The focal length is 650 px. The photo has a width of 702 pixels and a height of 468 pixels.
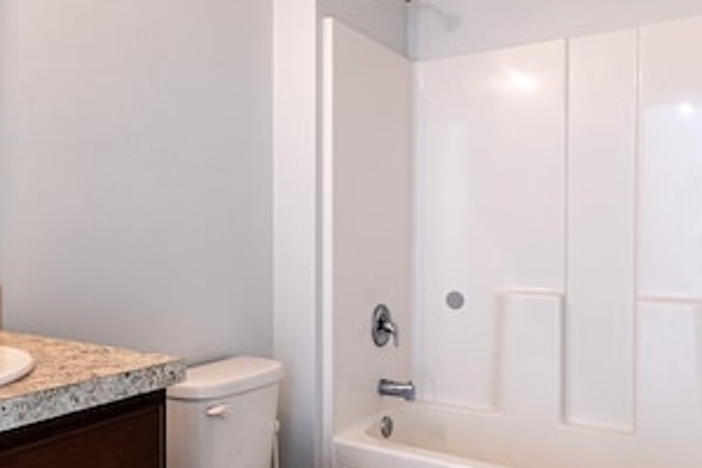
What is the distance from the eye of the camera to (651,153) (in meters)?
2.43

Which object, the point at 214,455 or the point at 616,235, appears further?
the point at 616,235

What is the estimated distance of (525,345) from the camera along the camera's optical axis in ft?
8.39

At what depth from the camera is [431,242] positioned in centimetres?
274

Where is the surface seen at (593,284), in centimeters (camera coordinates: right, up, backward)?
(83, -18, -249)

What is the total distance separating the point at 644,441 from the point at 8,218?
2.14 metres

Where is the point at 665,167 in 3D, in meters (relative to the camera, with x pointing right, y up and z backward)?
(1.03, 0.22, -2.42)

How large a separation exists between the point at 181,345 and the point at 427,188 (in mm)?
1340

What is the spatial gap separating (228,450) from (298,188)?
886mm

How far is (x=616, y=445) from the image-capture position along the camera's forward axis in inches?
95.0

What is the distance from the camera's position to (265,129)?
2.17m

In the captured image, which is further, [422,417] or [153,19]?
[422,417]

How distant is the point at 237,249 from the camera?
2023 millimetres

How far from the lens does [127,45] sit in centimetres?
162

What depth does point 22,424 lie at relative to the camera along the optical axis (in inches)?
30.2

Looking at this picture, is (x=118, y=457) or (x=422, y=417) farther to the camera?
(x=422, y=417)

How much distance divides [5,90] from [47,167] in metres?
0.19

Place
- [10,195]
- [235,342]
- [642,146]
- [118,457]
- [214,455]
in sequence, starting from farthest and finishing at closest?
[642,146]
[235,342]
[214,455]
[10,195]
[118,457]

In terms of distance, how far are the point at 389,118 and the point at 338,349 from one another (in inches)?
37.2

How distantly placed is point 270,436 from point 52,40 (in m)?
1.18

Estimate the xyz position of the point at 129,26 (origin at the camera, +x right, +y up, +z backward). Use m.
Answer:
(-0.58, 0.54, -1.63)

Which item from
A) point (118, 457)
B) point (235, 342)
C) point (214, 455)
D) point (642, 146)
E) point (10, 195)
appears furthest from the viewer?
point (642, 146)

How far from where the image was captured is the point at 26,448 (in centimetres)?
79
